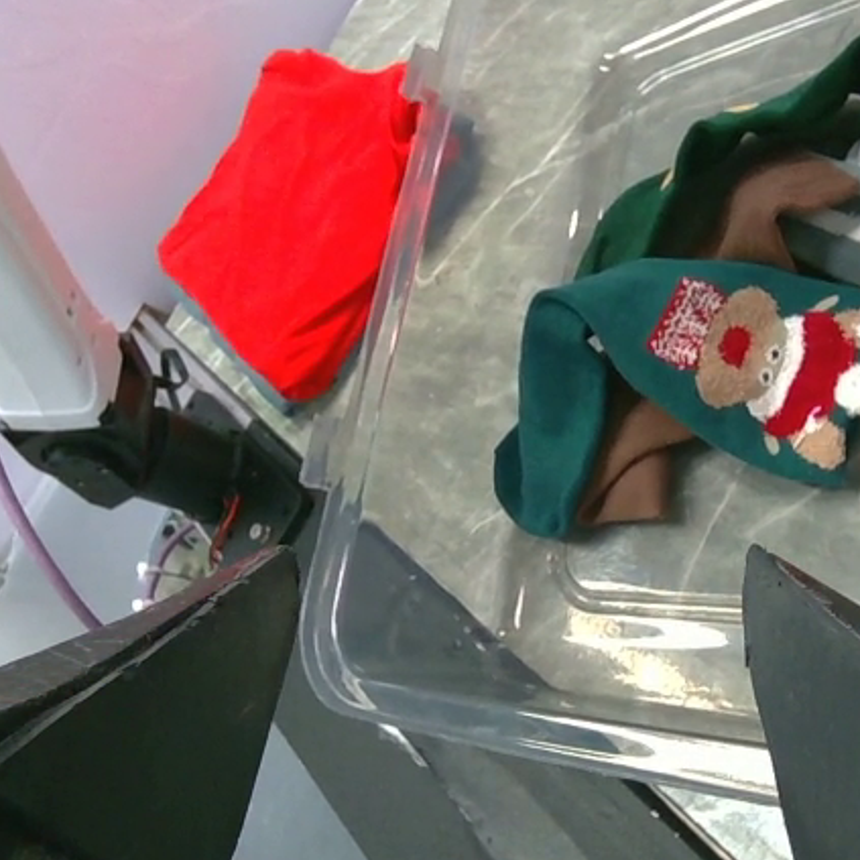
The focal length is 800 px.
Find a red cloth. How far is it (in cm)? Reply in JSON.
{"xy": [277, 247], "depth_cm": 55.8}
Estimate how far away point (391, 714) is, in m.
0.290
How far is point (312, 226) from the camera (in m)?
0.539
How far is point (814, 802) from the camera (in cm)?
10.7
